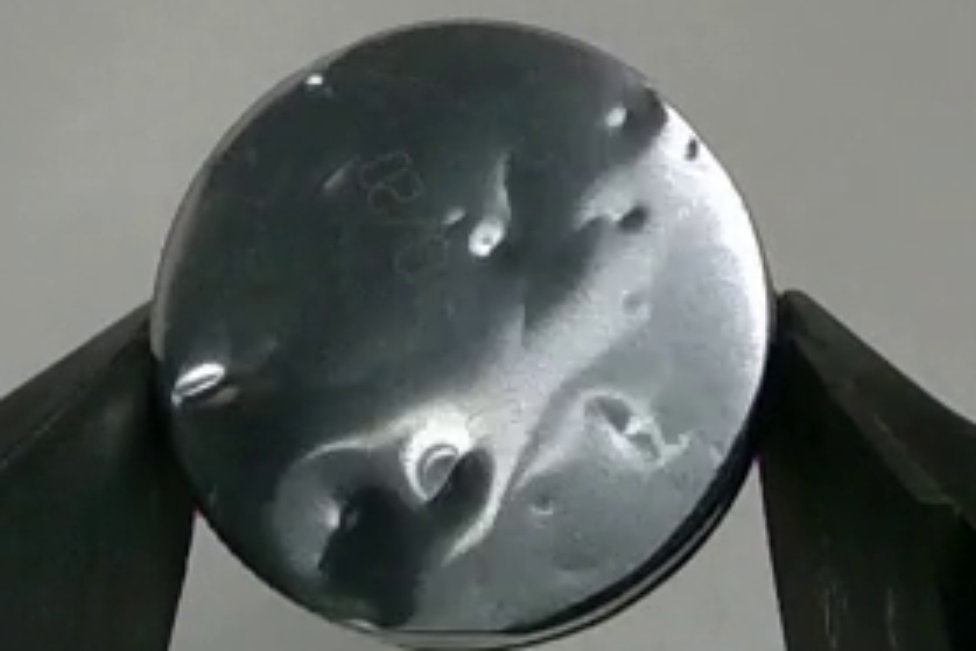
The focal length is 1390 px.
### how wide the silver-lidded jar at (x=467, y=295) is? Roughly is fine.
The real width of the silver-lidded jar at (x=467, y=295) is roughly 5 cm.

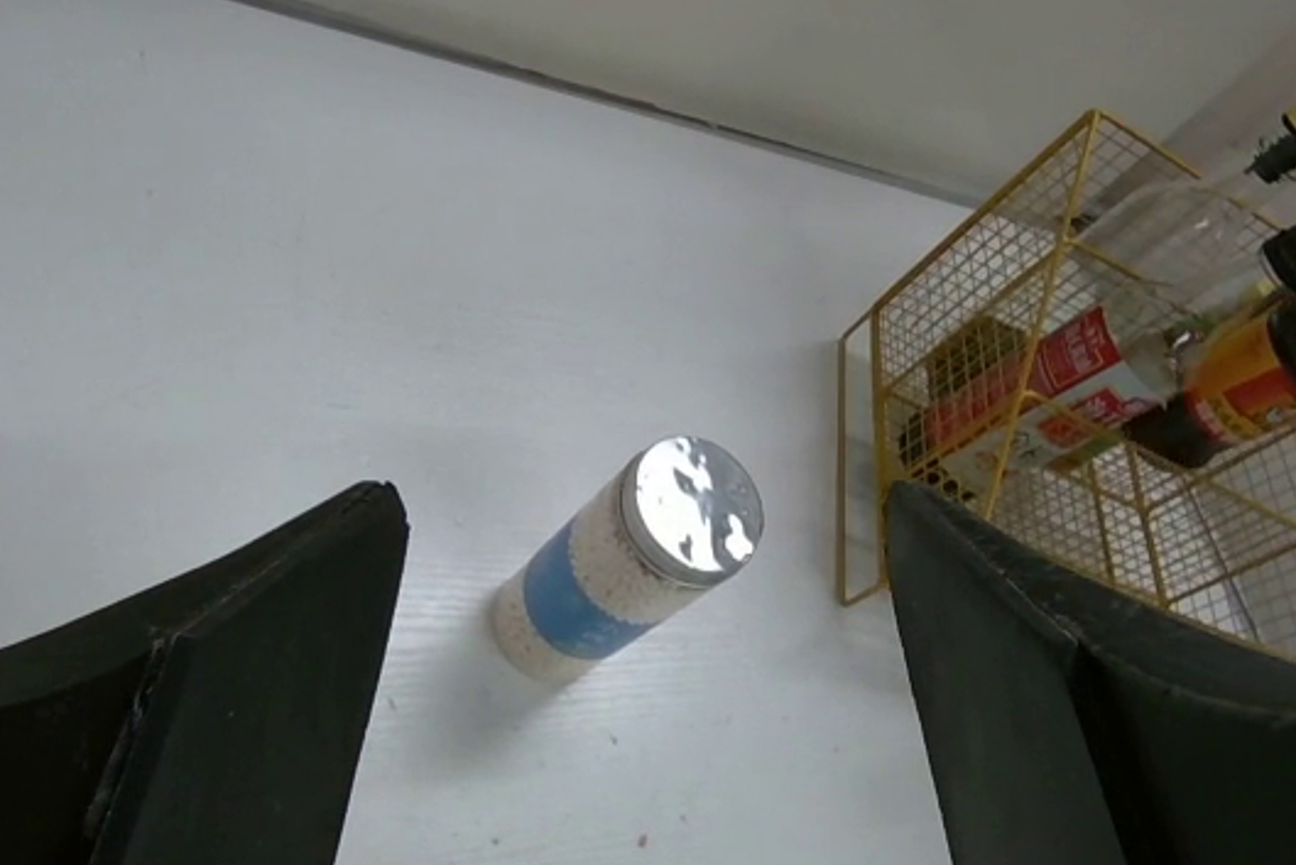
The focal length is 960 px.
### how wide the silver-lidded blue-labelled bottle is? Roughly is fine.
The real width of the silver-lidded blue-labelled bottle is roughly 5 cm.

